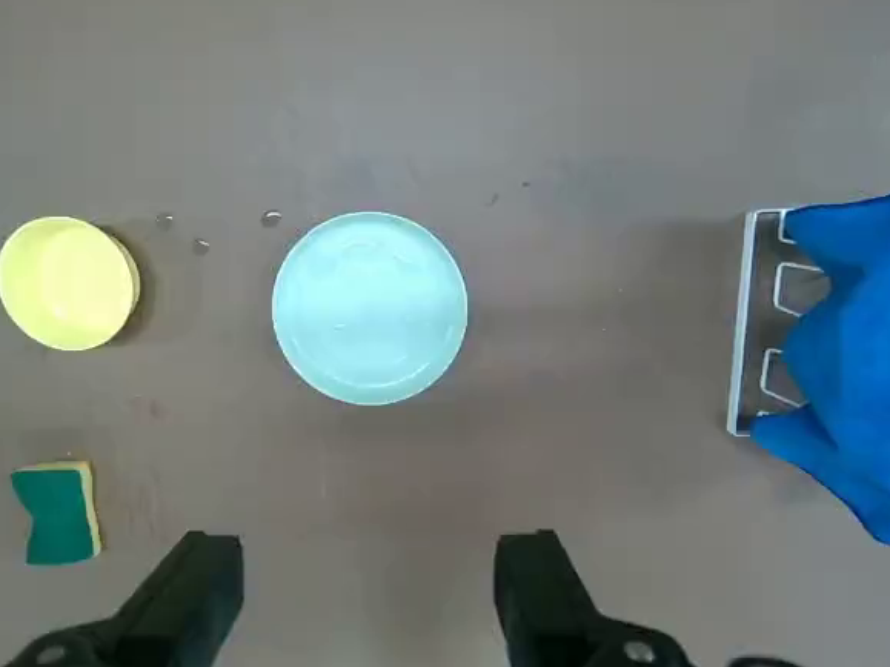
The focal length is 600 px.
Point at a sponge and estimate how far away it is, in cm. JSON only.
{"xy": [57, 512], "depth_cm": 59.8}
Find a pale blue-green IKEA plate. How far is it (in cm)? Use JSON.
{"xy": [371, 305], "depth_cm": 57.5}
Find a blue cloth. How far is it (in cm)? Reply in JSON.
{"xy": [836, 352], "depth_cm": 45.1}
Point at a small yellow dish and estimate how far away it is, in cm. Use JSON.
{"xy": [65, 282], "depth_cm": 55.6}
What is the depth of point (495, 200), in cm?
56.0
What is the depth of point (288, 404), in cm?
59.8
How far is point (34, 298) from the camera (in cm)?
54.5
